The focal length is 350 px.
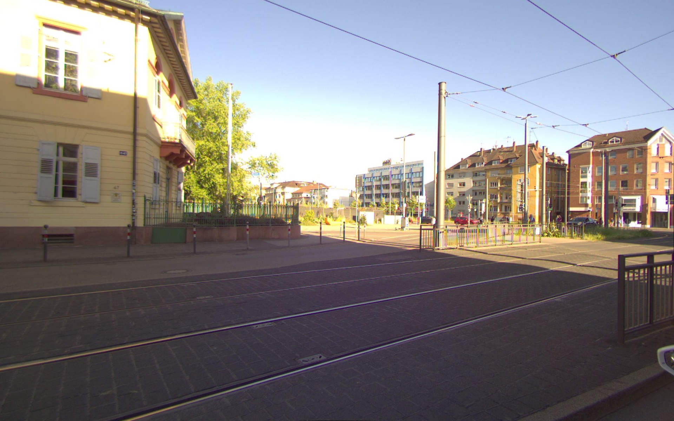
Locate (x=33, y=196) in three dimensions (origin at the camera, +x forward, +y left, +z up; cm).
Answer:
(1220, 1082, 55)

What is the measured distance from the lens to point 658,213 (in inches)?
3013

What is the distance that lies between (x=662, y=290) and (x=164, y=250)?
12.5m

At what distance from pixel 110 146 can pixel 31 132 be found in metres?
2.32

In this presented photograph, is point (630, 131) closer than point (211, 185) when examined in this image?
No

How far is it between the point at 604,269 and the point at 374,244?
8090mm

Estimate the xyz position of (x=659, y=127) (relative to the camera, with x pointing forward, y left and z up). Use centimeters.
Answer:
(7104, -6581, 1693)

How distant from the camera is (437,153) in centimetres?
1377

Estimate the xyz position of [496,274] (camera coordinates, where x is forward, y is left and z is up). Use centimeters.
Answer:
(793, -360, -136)

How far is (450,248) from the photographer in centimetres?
1288

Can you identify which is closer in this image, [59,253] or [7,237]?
[59,253]

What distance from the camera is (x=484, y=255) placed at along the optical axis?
37.7 feet

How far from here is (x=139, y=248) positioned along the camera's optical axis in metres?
11.9

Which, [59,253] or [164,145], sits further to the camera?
[164,145]

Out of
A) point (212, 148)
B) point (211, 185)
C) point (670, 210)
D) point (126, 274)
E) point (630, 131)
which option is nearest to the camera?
point (126, 274)

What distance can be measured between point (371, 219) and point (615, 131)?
6494 centimetres

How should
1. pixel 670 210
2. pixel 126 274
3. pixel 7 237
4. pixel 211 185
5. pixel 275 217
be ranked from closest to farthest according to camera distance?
pixel 126 274 < pixel 7 237 < pixel 275 217 < pixel 211 185 < pixel 670 210

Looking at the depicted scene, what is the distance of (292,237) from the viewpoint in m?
17.5

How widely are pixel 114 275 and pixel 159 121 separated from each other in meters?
10.9

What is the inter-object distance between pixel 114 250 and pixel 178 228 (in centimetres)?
336

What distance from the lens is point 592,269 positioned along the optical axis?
882 centimetres

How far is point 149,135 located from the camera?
14.7 meters

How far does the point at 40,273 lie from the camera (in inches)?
301
